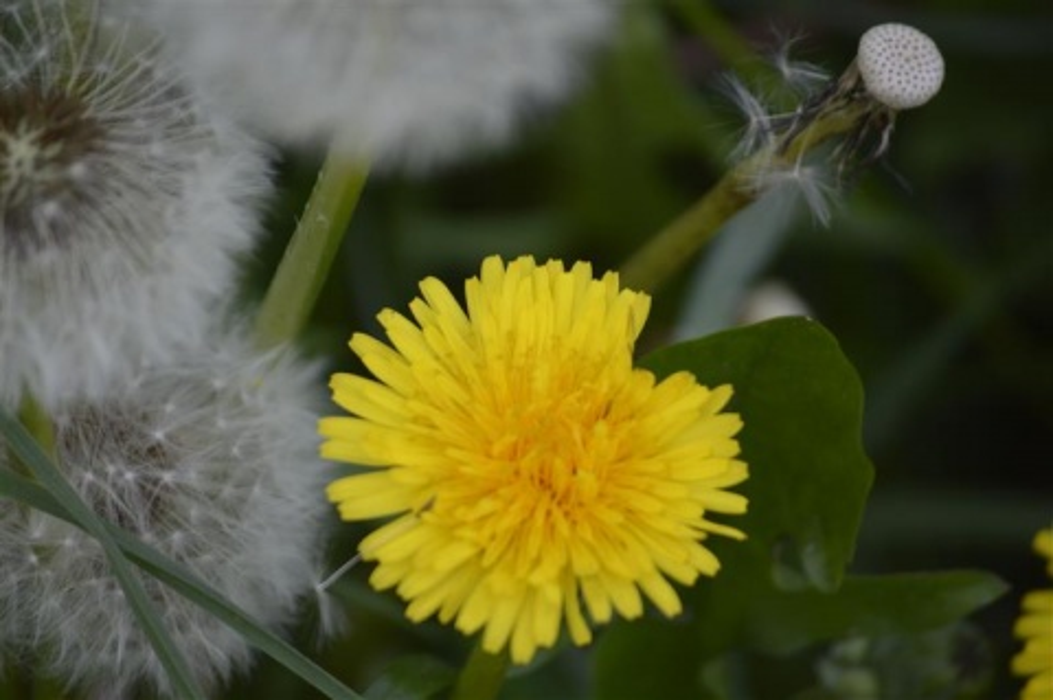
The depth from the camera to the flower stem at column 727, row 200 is 11.3 in.
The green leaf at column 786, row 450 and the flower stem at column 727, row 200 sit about 1.1 in from each other.
